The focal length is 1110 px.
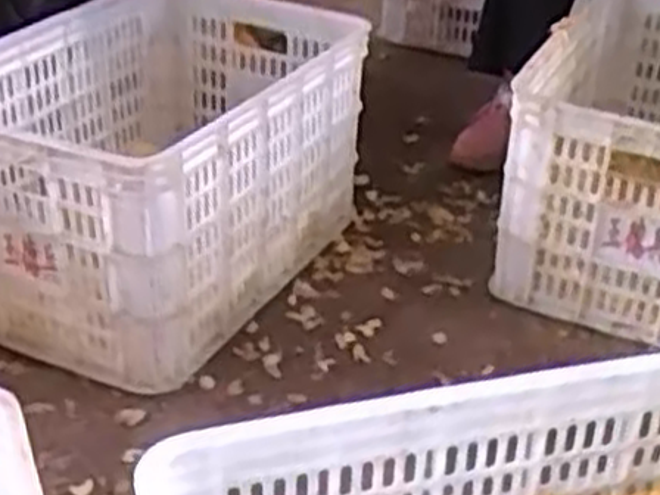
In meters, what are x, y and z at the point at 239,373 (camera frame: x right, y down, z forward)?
(-0.101, 0.141, 1.246)

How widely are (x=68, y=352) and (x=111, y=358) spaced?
5.2 centimetres

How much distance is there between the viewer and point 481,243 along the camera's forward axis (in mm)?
1496

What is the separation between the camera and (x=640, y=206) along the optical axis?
1269mm

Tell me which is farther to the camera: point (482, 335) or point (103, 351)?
point (482, 335)

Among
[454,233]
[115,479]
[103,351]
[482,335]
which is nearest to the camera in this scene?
[115,479]

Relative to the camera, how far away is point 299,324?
1329mm

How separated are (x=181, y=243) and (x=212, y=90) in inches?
19.36

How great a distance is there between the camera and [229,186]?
1217 mm

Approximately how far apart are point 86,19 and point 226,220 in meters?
0.391

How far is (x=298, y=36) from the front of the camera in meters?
1.502

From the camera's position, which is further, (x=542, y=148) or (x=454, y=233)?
(x=454, y=233)

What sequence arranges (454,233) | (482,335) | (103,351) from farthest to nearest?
(454,233) → (482,335) → (103,351)

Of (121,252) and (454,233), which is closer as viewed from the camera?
(121,252)

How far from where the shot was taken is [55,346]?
1.231 metres

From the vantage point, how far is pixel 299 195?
4.570 feet

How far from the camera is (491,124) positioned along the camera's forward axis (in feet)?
5.550

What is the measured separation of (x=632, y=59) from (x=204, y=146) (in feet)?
2.789

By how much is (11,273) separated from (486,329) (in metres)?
0.562

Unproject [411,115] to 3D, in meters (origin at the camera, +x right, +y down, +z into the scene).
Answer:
(0.133, -0.215, 1.800)

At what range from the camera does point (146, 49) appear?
5.025ft

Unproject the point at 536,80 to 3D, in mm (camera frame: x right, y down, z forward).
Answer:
(249, -201, 1324)

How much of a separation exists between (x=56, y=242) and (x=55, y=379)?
6.30 inches
